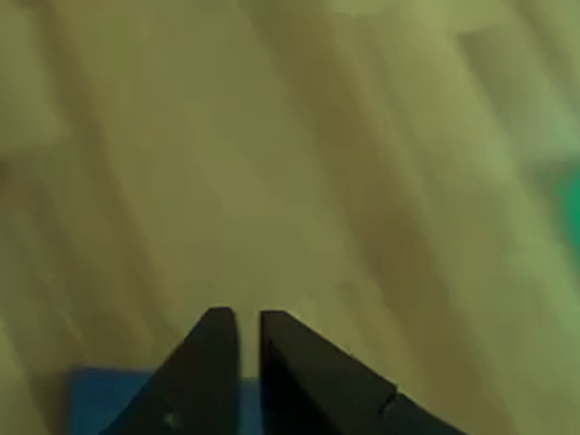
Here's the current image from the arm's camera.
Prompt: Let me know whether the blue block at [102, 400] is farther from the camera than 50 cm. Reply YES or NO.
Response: NO

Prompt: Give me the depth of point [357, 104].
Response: Somewhere near 28.4 cm.

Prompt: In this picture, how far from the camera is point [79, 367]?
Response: Point [79, 367] sits about 21.4 cm away.

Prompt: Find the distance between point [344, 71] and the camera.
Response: 28.5 cm or so.

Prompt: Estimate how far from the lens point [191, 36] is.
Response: It's roughly 25.8 cm from the lens.

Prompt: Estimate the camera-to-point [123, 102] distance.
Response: 23.9 cm, roughly.

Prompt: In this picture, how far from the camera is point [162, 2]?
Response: About 25.5 cm from the camera.

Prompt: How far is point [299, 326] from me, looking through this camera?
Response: Point [299, 326] sits about 9.8 cm away.

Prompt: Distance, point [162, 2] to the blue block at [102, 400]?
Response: Straight line: 14.8 cm.

